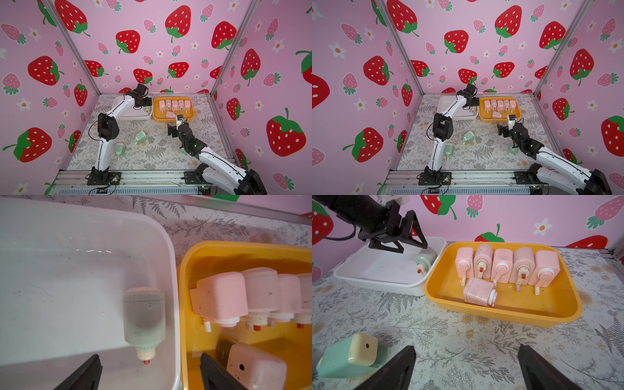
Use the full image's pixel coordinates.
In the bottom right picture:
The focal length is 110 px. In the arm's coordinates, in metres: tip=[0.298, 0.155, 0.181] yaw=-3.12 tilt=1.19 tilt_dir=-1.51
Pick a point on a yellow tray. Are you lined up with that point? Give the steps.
Yellow tray: pixel (514, 313)
Spot straight below the gripper: (475, 376)
Error right in the picture ≈ 0.085 m
Error up in the picture ≈ 0.088 m
Picture right, in the arm's axes = (cos(yaw), sin(yaw)) = (cos(-3.12), sin(-3.12)) = (-1.000, -0.022)
Picture up, in the arm's axes = (-sin(yaw), cos(yaw)) = (0.022, -1.000)
Move = error right × picture right + error up × picture up = 0.085 × (-1.000, -0.022) + 0.088 × (0.022, -1.000) = (-0.083, -0.090) m
Goal = tip + move = (0.298, 0.155) + (-0.083, -0.090) = (0.215, 0.065) m
Distance to move = √((-0.083)² + (-0.090)²) = 0.122 m
Lined up (within 0.02 m)? 0.122 ≥ 0.02, so no
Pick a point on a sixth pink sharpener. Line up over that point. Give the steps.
Sixth pink sharpener: pixel (478, 290)
Spot straight below the gripper: (475, 376)
Error right in the picture ≈ 0.017 m
Error up in the picture ≈ 0.137 m
Picture right, in the arm's axes = (cos(yaw), sin(yaw)) = (cos(-3.12), sin(-3.12)) = (-1.000, -0.022)
Picture up, in the arm's axes = (-sin(yaw), cos(yaw)) = (0.022, -1.000)
Move = error right × picture right + error up × picture up = 0.017 × (-1.000, -0.022) + 0.137 × (0.022, -1.000) = (-0.014, -0.137) m
Goal = tip + move = (0.298, 0.155) + (-0.014, -0.137) = (0.284, 0.018) m
Distance to move = √((-0.014)² + (-0.137)²) = 0.138 m
Lined up to begin with (within 0.02 m)? 0.138 ≥ 0.02, so no
